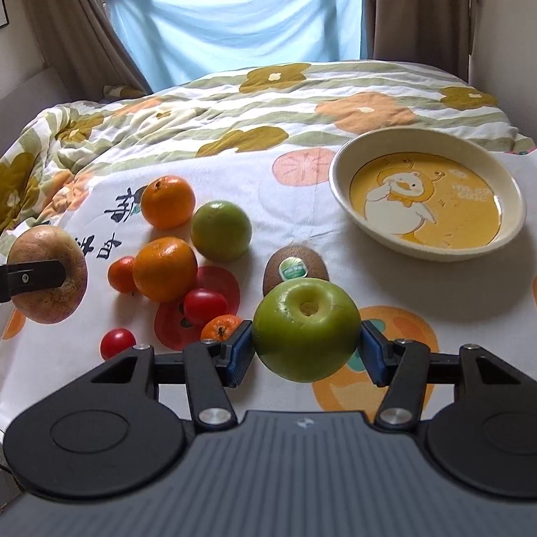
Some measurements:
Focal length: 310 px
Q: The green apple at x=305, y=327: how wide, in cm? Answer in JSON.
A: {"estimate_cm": 4.3}
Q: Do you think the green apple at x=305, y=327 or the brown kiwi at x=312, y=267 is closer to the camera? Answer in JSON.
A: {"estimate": "green apple"}
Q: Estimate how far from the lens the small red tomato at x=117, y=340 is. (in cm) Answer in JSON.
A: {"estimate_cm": 20.5}
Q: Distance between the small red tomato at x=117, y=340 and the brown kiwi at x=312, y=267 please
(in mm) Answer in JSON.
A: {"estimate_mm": 165}
